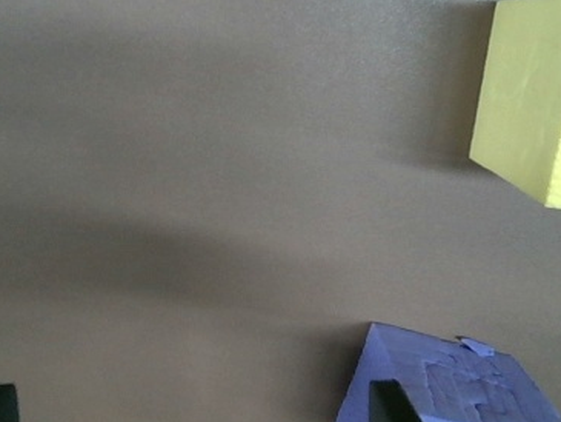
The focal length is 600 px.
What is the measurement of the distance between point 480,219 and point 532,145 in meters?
0.06

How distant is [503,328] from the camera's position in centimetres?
25.5

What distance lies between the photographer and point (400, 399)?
0.14 meters

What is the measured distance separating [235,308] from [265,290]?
15 mm

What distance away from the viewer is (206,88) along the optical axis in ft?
0.72

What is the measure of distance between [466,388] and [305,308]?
0.218ft

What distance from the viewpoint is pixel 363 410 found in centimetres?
23.8

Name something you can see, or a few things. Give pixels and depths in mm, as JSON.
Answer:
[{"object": "purple cube", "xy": [460, 408], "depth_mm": 211}]

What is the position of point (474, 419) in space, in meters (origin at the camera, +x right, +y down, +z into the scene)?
(0.064, 0.069, 0.207)

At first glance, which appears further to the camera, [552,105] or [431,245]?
[431,245]

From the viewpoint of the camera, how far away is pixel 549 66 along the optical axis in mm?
177

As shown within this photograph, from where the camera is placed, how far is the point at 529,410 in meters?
0.22

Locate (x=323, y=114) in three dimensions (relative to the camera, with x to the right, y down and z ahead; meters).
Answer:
(0.016, -0.037, 0.226)

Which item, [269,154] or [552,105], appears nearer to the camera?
[552,105]

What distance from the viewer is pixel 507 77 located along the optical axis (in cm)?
20.5

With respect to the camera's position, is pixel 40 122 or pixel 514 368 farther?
pixel 514 368

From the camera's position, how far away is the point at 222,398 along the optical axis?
0.850 feet

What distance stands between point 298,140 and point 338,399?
113mm
